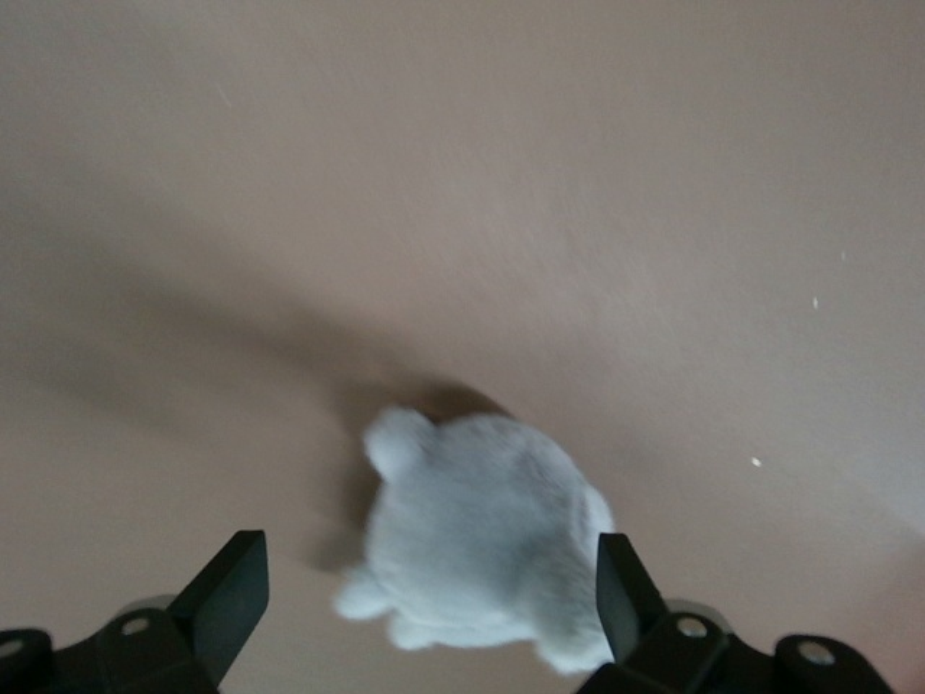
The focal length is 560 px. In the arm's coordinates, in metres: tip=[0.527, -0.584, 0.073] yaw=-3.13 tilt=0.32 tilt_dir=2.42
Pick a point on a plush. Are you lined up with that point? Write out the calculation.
Plush: at (486, 544)
Where the gripper would land: (413, 503)
Error right in the picture ≈ 0.023 m
Error up in the picture ≈ -0.012 m
Picture right, in the arm's axes = (cos(yaw), sin(yaw)) = (cos(-3.13), sin(-3.13)) = (-1.000, -0.012)
Picture up, in the arm's axes = (-sin(yaw), cos(yaw)) = (0.012, -1.000)
Move = error right × picture right + error up × picture up = 0.023 × (-1.000, -0.012) + (-0.012) × (0.012, -1.000) = (-0.023, 0.012) m
Target = tip + move = (0.527, -0.584) + (-0.023, 0.012) = (0.504, -0.572) m
Distance to move = √((-0.023)² + 0.012²) = 0.026 m
Lined up (within 0.02 m)? 0.026 ≥ 0.02, so no
